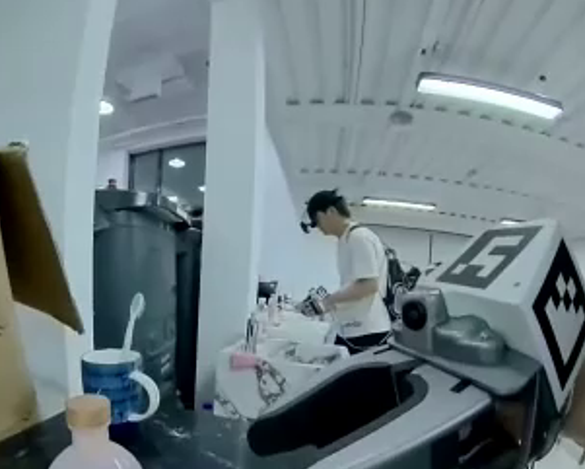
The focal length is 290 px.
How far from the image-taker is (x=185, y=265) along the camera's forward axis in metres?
1.573

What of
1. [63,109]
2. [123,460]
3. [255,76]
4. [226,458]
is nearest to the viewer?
[123,460]

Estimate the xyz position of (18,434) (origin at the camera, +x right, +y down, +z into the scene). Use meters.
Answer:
(-0.301, 0.208, 0.178)

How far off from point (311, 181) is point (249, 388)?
4532mm

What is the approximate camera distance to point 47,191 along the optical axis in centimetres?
54.7

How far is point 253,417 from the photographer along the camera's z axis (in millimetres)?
856

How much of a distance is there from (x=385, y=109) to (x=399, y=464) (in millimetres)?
3592

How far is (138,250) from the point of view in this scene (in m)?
0.889

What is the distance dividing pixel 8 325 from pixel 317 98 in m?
3.355

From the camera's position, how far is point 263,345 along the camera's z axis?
1.205 meters

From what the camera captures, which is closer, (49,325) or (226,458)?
(226,458)

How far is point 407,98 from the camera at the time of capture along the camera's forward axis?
3040mm

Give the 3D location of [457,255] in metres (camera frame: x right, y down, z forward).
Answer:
(0.107, 0.008, 0.195)

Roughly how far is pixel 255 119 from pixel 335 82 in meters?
1.785

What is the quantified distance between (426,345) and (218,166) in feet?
4.579

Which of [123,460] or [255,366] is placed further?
[255,366]

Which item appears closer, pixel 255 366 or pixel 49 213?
pixel 49 213

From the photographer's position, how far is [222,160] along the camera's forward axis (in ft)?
4.716

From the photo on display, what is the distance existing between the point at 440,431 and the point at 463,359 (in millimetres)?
50

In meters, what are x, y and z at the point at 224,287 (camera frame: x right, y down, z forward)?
(-0.308, 0.235, 1.336)

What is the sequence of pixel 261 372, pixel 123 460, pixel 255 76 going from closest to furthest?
pixel 123 460 → pixel 261 372 → pixel 255 76

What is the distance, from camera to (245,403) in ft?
2.849

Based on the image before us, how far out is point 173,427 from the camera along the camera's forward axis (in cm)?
28.7
